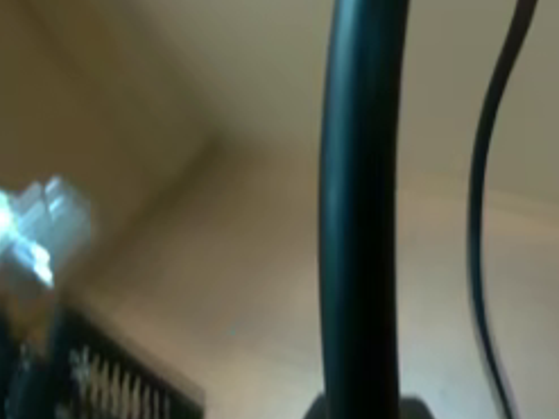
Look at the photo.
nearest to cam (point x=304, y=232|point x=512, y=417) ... point x=512, y=417
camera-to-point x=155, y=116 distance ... 103 centimetres
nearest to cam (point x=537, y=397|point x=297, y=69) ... point x=537, y=397
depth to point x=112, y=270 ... 99 centimetres
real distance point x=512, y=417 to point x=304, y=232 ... 35 centimetres
